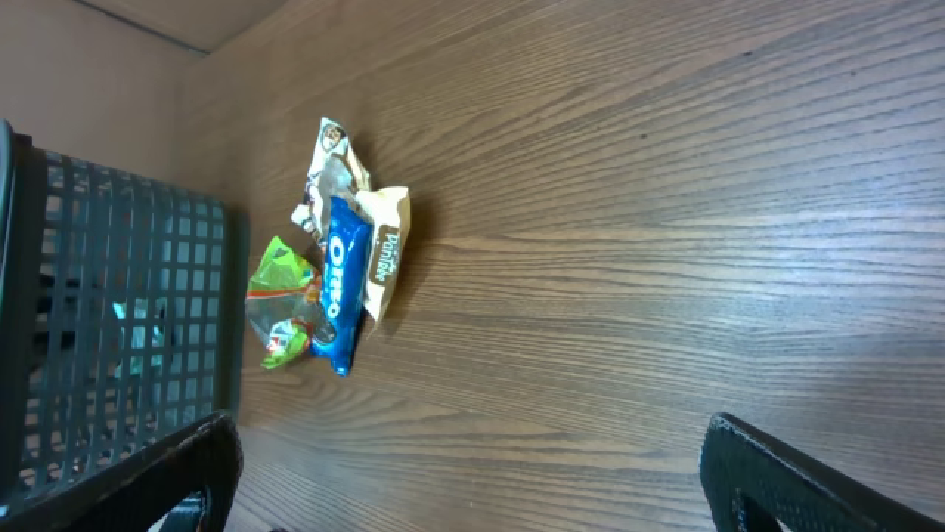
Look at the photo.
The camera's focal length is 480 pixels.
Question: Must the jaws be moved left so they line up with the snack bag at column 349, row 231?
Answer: yes

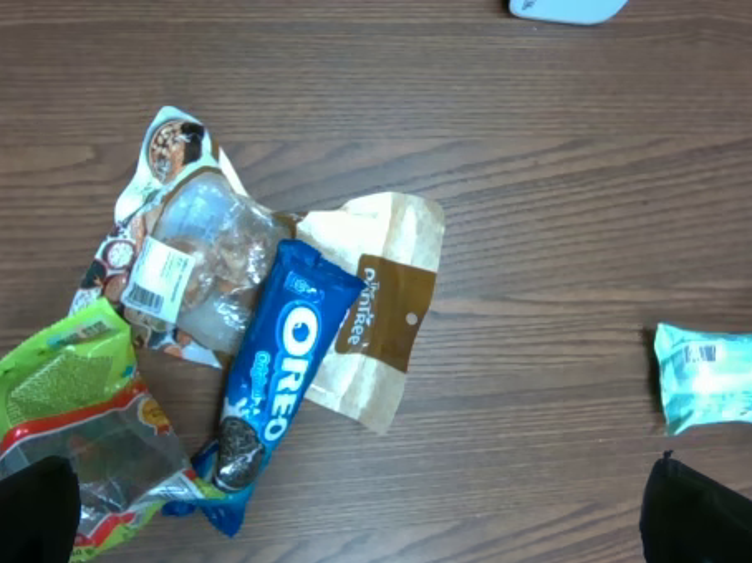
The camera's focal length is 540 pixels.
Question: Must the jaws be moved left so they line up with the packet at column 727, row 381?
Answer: no

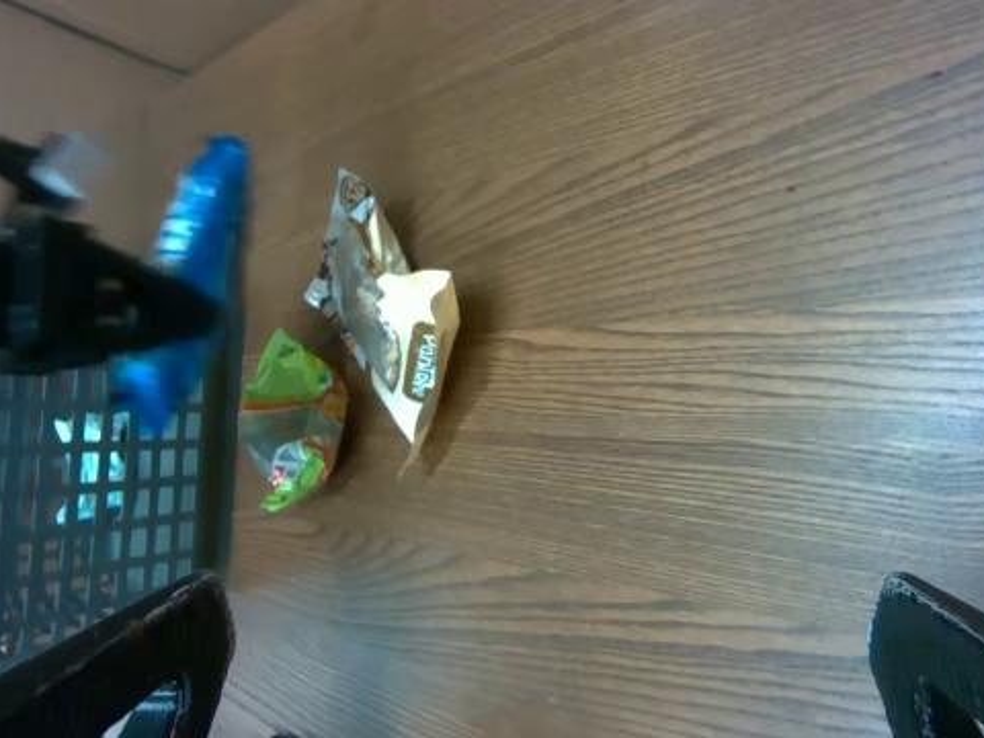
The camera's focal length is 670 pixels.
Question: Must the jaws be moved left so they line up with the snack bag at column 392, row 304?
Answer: yes

